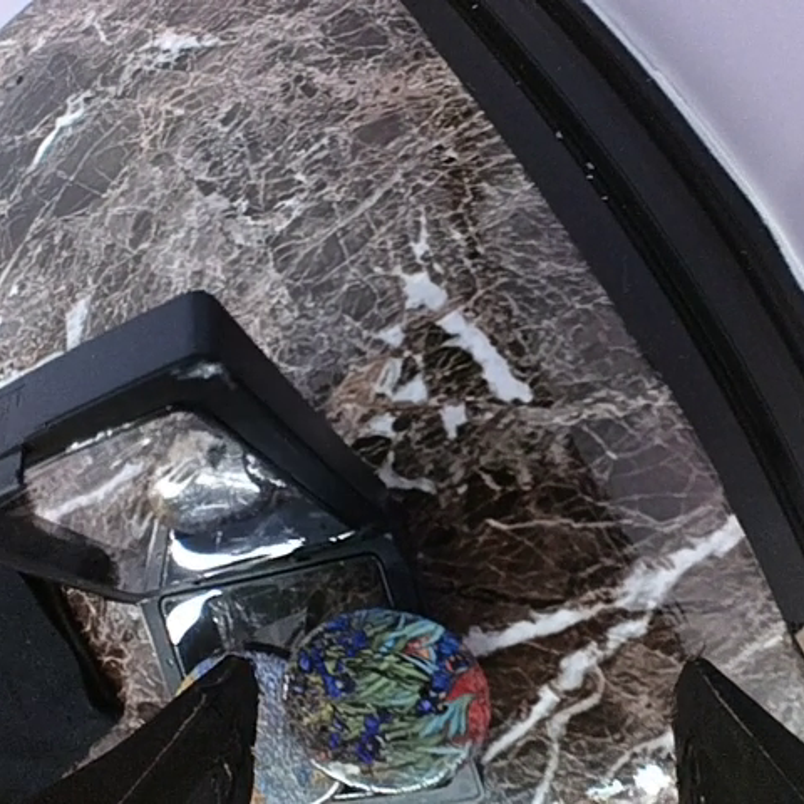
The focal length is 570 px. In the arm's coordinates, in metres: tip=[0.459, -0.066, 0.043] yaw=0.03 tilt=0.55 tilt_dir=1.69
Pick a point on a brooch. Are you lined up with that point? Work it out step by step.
Brooch: at (387, 695)
Where the gripper would land: (469, 669)
Error right in the picture ≈ -0.016 m
Error up in the picture ≈ -0.006 m
Picture right, in the arm's axes = (cos(yaw), sin(yaw)) = (cos(0.03), sin(0.03)) = (1.000, 0.030)
Picture up, in the arm's axes = (-sin(yaw), cos(yaw)) = (-0.030, 1.000)
Move = error right × picture right + error up × picture up = -0.016 × (1.000, 0.030) + (-0.006) × (-0.030, 1.000) = (-0.016, -0.006) m
Goal = tip + move = (0.459, -0.066) + (-0.016, -0.006) = (0.443, -0.072) m
Length of the move = √((-0.016)² + (-0.006)²) = 0.017 m
Lined up (within 0.02 m)? 0.017 < 0.02, so yes
